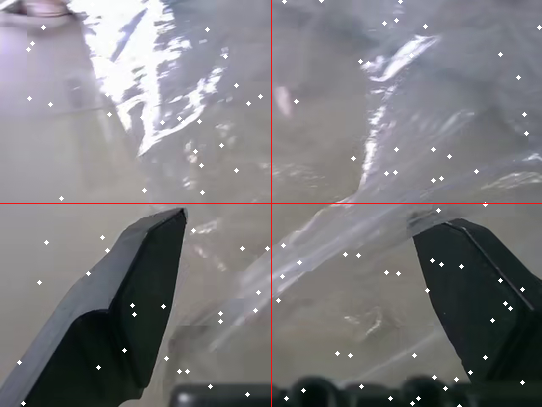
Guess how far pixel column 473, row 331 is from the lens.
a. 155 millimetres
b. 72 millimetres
b.

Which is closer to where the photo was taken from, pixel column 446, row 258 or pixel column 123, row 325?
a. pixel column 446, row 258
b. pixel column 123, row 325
b.

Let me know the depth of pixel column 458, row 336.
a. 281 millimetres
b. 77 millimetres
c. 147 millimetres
b.

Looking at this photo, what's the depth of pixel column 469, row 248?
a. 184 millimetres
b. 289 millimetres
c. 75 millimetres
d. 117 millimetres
c.

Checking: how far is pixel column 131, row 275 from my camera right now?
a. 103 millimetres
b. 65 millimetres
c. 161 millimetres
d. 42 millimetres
b.

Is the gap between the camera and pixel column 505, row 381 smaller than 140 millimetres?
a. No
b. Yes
b.

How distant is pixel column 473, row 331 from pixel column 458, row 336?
6 millimetres

